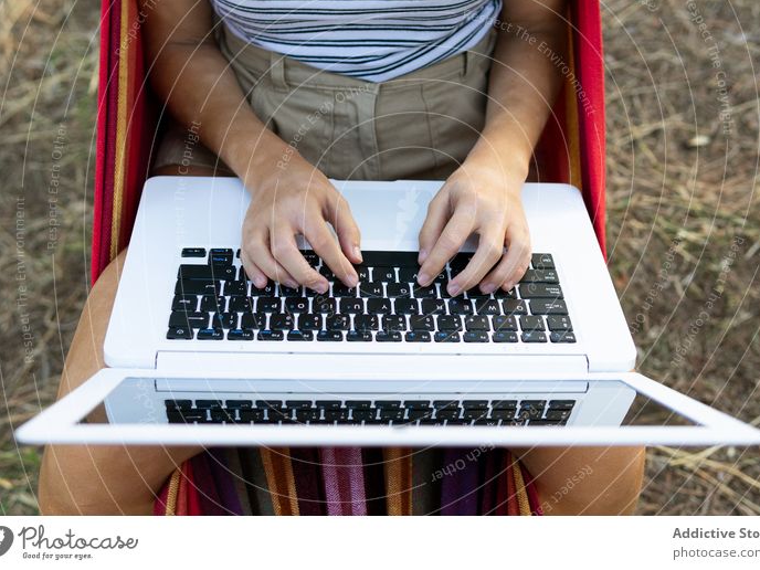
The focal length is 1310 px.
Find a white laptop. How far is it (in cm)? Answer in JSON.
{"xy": [369, 342], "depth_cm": 83.7}
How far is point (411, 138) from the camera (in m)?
1.008
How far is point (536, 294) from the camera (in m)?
0.878
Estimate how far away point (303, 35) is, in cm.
96.3
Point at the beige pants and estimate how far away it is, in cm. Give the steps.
Pixel: (358, 115)
Edge pixels: (169, 135), (484, 115)
Size in the image = √((484 − 169)² + (135 − 115)²) = 316 px
Actual size ≈ 24.0 cm
Depth = focal length × actual size ÷ size in the image = 1310 × 24.0 ÷ 316 = 99.5 cm
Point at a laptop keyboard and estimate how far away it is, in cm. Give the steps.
Pixel: (366, 304)
Edge pixels: (173, 301), (565, 307)
Size in the image = √((565 − 173)² + (307 − 301)²) = 392 px
Actual size ≈ 25.6 cm
Depth = focal length × actual size ÷ size in the image = 1310 × 25.6 ÷ 392 = 85.6 cm
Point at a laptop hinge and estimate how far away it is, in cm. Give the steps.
Pixel: (372, 365)
Edge pixels: (157, 365), (588, 368)
Size in the image = √((588 − 157)² + (368 − 365)²) = 431 px
Actual size ≈ 27.1 cm
Depth = focal length × actual size ÷ size in the image = 1310 × 27.1 ÷ 431 = 82.4 cm
